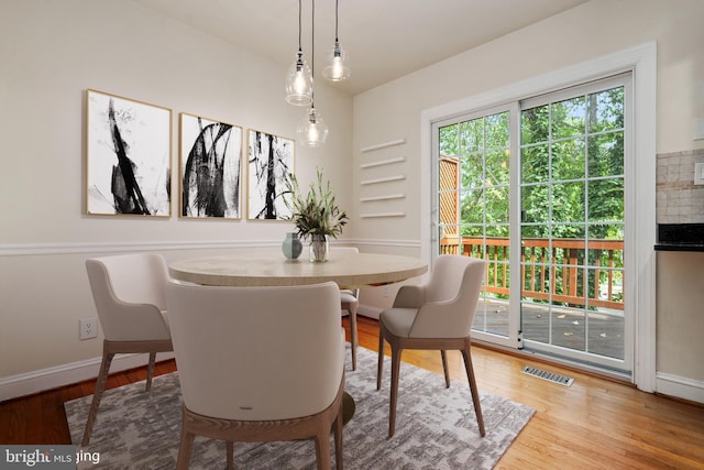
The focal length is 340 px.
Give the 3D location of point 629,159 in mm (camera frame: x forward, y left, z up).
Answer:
(2264, -1827, 499)

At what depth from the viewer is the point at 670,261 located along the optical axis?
207 cm

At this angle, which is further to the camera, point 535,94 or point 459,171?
point 459,171

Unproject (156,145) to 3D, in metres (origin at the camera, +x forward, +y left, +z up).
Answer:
(2.54, 1.44, 0.66)

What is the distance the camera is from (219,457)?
147 centimetres

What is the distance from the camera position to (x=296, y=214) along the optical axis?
5.91 ft

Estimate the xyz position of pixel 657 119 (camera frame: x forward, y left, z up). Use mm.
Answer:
(2100, -1862, 705)

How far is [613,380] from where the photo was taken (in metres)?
2.26

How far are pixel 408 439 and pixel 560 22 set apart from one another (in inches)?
115

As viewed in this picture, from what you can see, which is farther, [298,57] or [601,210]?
[601,210]

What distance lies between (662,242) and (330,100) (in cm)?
316

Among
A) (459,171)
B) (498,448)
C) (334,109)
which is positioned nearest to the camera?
(498,448)

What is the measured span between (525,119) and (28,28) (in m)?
3.41

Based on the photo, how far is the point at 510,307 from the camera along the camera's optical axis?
2.82 m

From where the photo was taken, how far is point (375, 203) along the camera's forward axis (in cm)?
385

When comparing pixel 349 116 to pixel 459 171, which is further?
pixel 349 116

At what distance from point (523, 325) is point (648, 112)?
1694mm

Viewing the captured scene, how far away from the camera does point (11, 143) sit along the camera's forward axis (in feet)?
6.46

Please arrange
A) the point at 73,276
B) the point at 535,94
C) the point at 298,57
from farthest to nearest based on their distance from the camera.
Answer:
the point at 535,94 > the point at 73,276 > the point at 298,57

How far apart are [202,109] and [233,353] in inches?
99.0

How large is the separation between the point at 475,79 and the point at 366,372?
2.57 metres

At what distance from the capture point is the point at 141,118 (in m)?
2.46

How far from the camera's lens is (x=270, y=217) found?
326 cm
